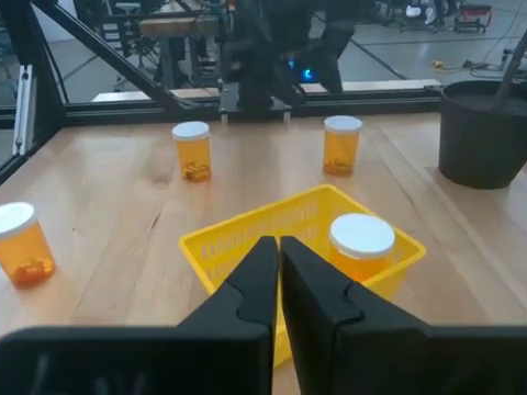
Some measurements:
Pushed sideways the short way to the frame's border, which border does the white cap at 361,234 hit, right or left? right
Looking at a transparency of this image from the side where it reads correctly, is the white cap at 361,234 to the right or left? right
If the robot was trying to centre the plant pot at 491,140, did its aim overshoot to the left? yes
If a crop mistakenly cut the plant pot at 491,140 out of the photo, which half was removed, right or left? right
